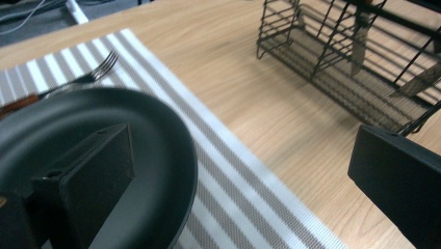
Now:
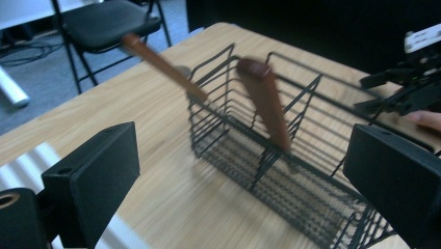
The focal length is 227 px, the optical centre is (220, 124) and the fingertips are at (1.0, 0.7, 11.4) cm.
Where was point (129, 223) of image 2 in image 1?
[193, 91]
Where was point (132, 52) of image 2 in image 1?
out of view
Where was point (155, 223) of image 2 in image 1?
[216, 96]
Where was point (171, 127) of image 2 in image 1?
[236, 33]
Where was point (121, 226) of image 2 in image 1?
[185, 91]
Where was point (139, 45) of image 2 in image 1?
out of view
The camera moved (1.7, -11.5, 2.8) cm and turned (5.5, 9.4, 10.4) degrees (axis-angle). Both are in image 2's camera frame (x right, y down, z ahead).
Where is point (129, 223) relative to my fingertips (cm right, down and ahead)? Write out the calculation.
In image 1: (193, 91)
Lens distortion: small
Without the rotation = (193, 91) rotated by (-5.5, -9.4, -10.4) degrees = (151, 121)
Shift in y = 121 - 223 = -102 px
Pixels from centre = 121 - 124 = -3 px
Depth = (focal length * move down - pixels from centre * move ahead) / shift = (227 * (-11.5) - (-3) * 2.8) / (-102) = (-2610.5 - (-8.4)) / (-102) = -2602.1 / (-102) = 25.5 cm
Right of the camera ~ -10.4 cm
Down from the camera ~ 11.3 cm
From the fingertips = (right, down, depth) - fingertips = (-10.4, 11.3, 25.5) - (1.0, 0.7, 11.4) = (-11.4, 10.6, 14.1) cm
Between the fingers? no
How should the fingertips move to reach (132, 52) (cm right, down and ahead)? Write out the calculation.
In image 1: out of view, so can't triangulate
Estimated depth ~ 15.2 cm
Right of the camera = (x - centre x) * depth / focal length = (132 - 220) * 15.2 / 227 = -5.9 cm
Down from the camera = (y - centre y) * depth / focal length = (52 - 124) * 15.2 / 227 = -4.8 cm
From the fingertips = (right, down, depth) - fingertips = (-5.9, -4.8, 15.2) - (1.0, 0.7, 11.4) = (-6.9, -5.5, 3.8) cm
Between the fingers? no
